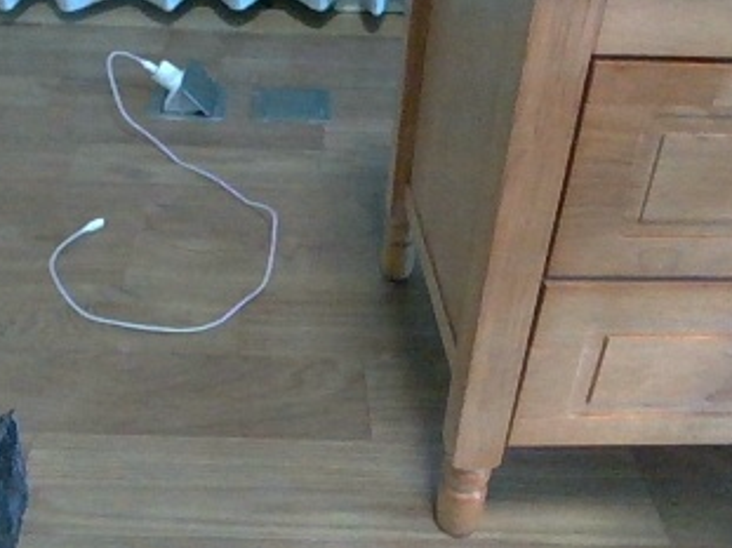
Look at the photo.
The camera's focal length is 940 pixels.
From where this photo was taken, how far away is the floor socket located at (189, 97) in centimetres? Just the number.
142.7

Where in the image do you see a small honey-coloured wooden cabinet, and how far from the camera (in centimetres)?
(478, 107), 63.3 centimeters

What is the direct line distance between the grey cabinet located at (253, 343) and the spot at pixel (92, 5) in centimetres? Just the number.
not in the image

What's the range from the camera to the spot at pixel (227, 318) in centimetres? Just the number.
99.7

